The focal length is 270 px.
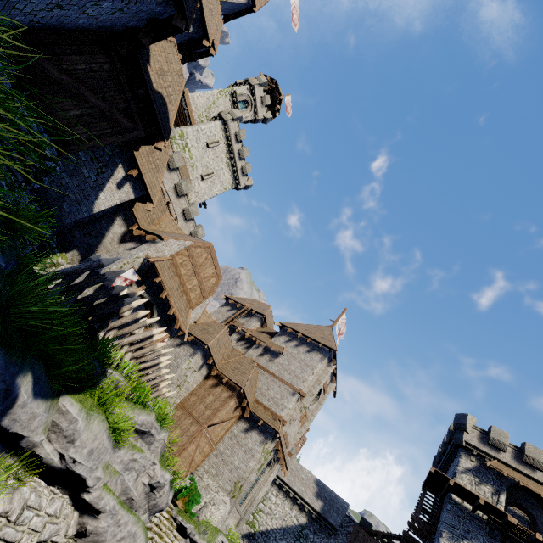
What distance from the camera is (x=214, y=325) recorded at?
24.4m

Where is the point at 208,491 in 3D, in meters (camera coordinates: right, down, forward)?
(-4.17, 14.51, 17.89)

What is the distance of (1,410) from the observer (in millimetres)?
4094

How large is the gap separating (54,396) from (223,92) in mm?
46665

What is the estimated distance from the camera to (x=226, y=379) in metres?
21.4

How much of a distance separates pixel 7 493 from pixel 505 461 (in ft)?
113

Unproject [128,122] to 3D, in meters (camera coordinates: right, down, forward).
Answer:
(-5.22, -5.44, 9.91)

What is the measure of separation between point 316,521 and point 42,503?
107ft

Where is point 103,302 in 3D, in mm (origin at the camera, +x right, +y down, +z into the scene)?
(-5256, 971, 8516)

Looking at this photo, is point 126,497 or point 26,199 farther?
point 26,199

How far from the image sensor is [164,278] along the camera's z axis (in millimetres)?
15688

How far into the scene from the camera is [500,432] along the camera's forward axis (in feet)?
84.4

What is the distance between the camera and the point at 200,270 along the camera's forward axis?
18.6m

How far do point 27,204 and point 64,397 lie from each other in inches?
340

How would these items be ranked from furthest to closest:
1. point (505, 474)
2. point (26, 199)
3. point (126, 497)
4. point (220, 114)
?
point (220, 114), point (505, 474), point (26, 199), point (126, 497)

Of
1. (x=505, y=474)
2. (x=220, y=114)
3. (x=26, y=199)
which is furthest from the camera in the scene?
(x=220, y=114)

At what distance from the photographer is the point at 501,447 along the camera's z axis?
81.6 feet

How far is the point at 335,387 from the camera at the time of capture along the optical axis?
29109 millimetres

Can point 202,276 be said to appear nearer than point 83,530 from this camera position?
No

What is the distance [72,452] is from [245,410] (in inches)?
697

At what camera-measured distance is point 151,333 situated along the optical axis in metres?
10.1

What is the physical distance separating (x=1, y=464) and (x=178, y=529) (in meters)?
14.4
